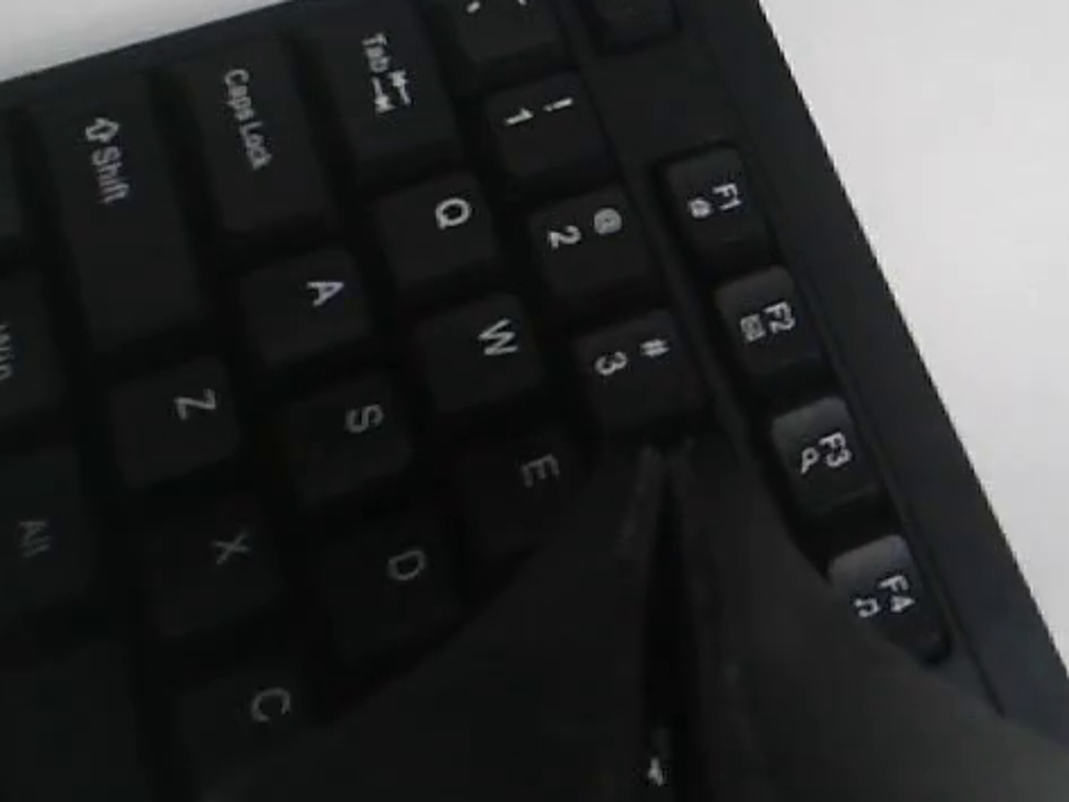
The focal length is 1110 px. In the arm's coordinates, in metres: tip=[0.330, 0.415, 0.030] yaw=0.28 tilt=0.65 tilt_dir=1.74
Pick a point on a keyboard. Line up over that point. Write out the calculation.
Keyboard: at (313, 283)
Where the gripper would land: (643, 587)
Gap right in the image: about -0.045 m
Gap up in the image: about 0.039 m
Image right, in the arm's axes = (cos(yaw), sin(yaw)) = (cos(0.28), sin(0.28)) = (0.961, 0.276)
Image up, in the arm's axes = (-sin(yaw), cos(yaw)) = (-0.276, 0.961)
Move = gap right * image right + gap up * image up = -0.045 * (0.961, 0.276) + 0.039 * (-0.276, 0.961) = (-0.054, 0.025) m
New position = tip + move = (0.330, 0.415) + (-0.054, 0.025) = (0.276, 0.440) m
Distance to move = sqrt((-0.054)^2 + 0.025^2) = 0.060 m
Lined up already (within 0.02 m)? 0.060 >= 0.02, so no
